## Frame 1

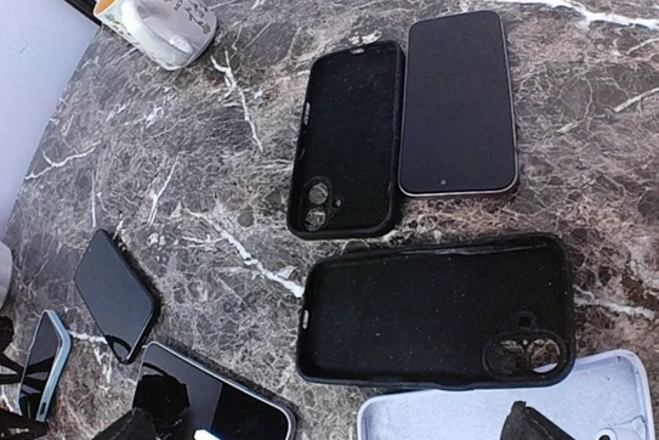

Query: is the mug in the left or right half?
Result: left
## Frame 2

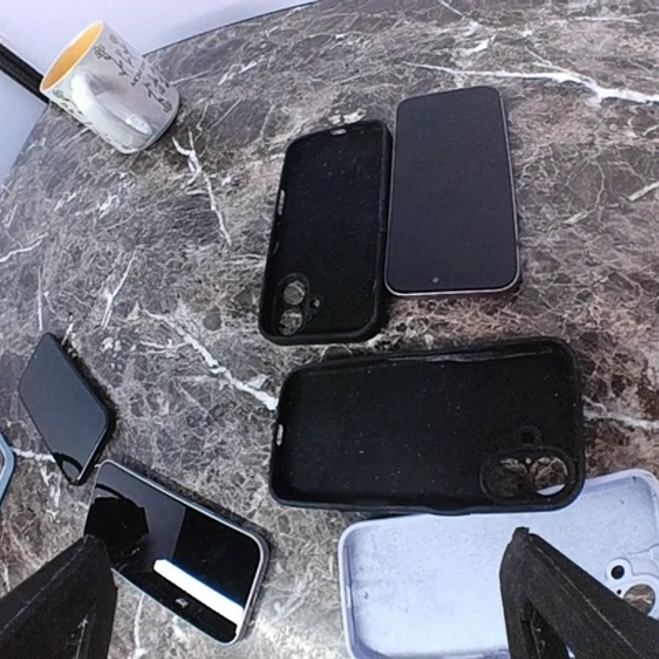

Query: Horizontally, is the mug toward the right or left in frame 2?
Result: left
